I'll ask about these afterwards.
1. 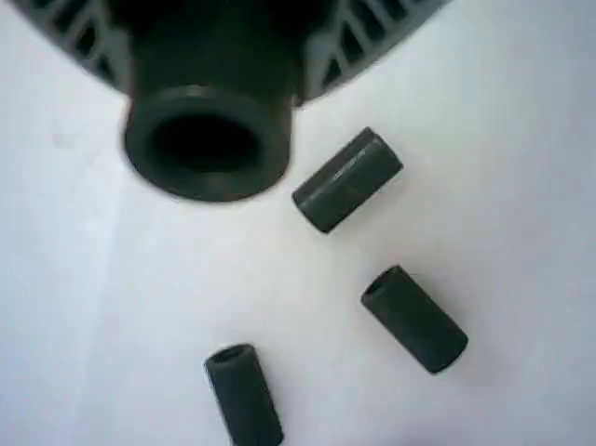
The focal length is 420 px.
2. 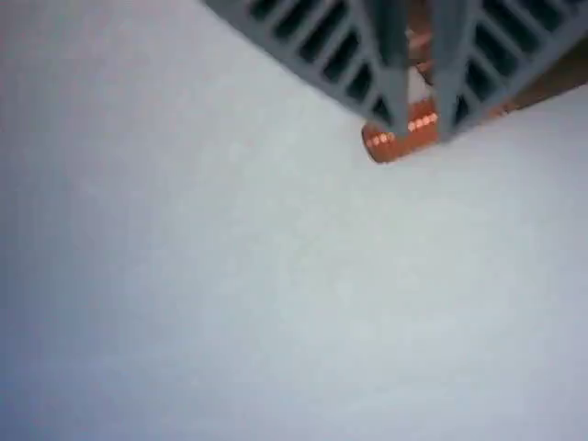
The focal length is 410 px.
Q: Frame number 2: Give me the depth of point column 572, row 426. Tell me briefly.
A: Depth: 14.5 centimeters.
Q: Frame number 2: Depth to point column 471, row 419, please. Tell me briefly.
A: Roughly 14.9 centimeters from the viewpoint.
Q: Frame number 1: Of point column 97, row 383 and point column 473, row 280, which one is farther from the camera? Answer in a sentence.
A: That would be point column 473, row 280.
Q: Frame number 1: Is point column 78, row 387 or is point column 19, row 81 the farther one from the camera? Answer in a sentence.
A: I think point column 19, row 81.
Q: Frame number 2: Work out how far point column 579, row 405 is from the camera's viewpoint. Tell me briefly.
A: Around 14.8 centimeters.
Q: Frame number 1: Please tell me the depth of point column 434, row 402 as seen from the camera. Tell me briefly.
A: 29.2 centimeters.
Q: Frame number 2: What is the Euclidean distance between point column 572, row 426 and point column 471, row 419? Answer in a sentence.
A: It comes to 3.5 centimeters.
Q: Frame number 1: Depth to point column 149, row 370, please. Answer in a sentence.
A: It's about 27.8 centimeters away.
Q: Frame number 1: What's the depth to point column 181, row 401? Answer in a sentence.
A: It's roughly 27.6 centimeters from the lens.
